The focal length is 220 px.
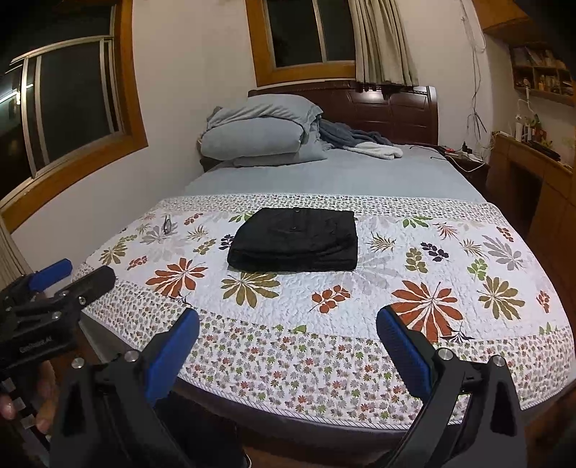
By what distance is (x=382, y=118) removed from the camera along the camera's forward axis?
1607 mm

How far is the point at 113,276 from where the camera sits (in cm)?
12.7

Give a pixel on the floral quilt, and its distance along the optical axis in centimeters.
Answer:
(378,274), 48.6 centimeters

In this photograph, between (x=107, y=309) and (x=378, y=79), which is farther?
(x=378, y=79)

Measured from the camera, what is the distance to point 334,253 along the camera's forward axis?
0.525 m

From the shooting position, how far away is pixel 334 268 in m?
0.522

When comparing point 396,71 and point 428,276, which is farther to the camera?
point 396,71

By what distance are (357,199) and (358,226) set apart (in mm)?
206

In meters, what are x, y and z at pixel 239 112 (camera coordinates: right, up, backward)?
(-0.309, 0.864, -1.241)

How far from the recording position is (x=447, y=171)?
3.441 ft

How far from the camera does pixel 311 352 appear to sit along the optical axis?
354 mm

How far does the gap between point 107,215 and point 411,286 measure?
1.740m

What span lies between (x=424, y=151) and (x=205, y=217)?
1.665 m

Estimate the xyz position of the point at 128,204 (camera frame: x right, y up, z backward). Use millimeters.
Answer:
(-1205, 308, -1343)

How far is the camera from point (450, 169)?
1.081 metres

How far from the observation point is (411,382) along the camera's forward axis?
2.67 inches

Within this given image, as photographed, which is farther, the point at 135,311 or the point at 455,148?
the point at 455,148

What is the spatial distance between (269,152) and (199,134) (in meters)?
1.219
